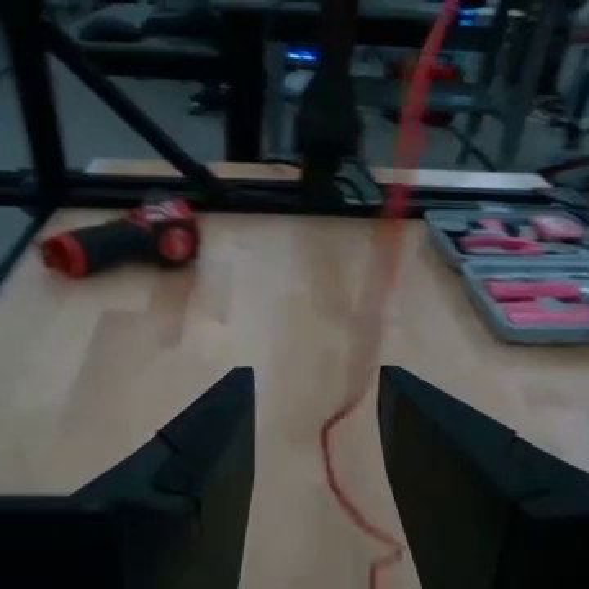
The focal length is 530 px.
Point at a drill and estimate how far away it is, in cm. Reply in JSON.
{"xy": [154, 236], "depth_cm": 58.6}
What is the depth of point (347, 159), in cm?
76.4
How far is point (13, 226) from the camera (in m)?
0.751
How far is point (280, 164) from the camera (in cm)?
86.4
